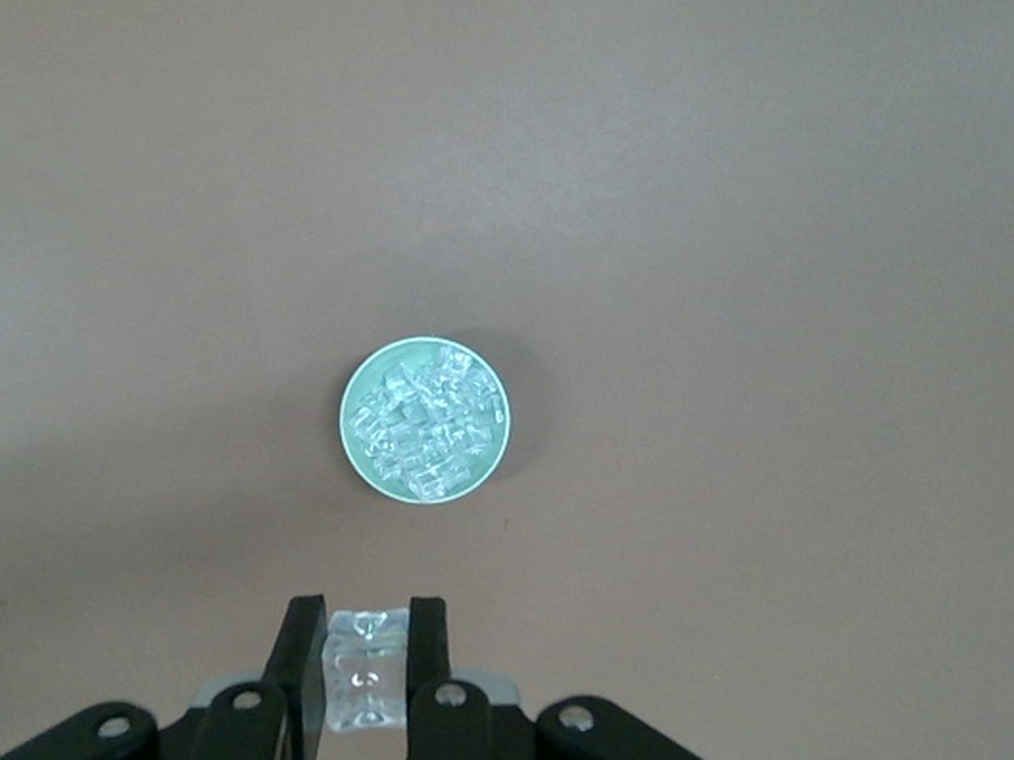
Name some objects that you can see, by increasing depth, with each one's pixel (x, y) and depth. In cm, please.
clear glass: [363, 651]; 15.8 cm
light green bowl: [419, 350]; 58.4 cm

